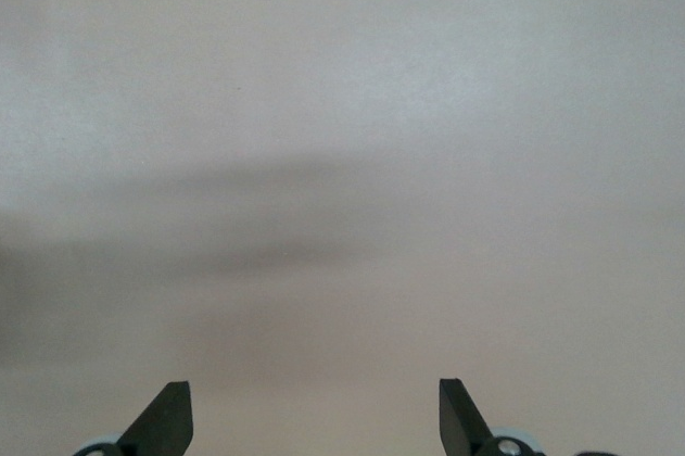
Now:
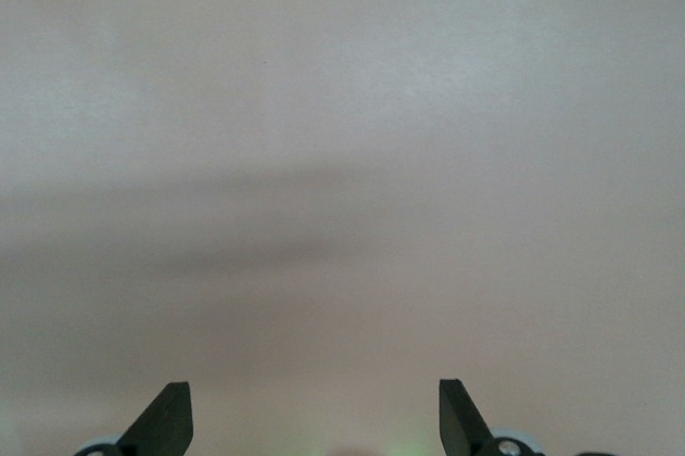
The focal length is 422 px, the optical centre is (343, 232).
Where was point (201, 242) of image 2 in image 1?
[172, 289]
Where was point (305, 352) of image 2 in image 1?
[292, 405]
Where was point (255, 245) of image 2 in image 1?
[233, 291]
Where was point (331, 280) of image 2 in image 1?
[319, 327]
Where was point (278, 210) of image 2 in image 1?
[257, 252]
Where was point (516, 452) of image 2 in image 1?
on the gripper
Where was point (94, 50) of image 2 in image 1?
[45, 79]
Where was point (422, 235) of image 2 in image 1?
[418, 276]
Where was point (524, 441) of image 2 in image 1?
on the gripper
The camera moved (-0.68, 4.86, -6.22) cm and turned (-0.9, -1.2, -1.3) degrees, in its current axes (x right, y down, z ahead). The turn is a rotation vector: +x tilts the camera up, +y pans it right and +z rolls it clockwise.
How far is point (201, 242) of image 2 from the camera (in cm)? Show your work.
Same point in image 1: (172, 289)
Lens distortion: small
Corrected for the turn = (172, 289) rotated by (0.9, 1.2, 1.3) degrees = (181, 278)
Parallax in y = 278 − 242 = 36 px
Pixels from centre = 278 − 232 = 46 px
Depth = (focal length × move down − pixels from centre × move ahead) / parallax = (422 × 4.86 − 46 × (-6.22)) / 36 = (2050.92 − (-286.12)) / 36 = 2337.04 / 36 = 64.9 cm
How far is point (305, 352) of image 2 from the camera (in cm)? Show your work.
Same point in image 1: (292, 405)
Lens distortion: small
Corrected for the turn = (292, 405) rotated by (0.9, 1.2, 1.3) degrees = (297, 396)
Parallax in y = 396 − 352 = 44 px
Pixels from centre = 396 − 232 = 164 px
Depth = (focal length × move down − pixels from centre × move ahead) / parallax = (422 × 4.86 − 164 × (-6.22)) / 44 = (2050.92 − (-1020.08)) / 44 = 3071 / 44 = 69.8 cm
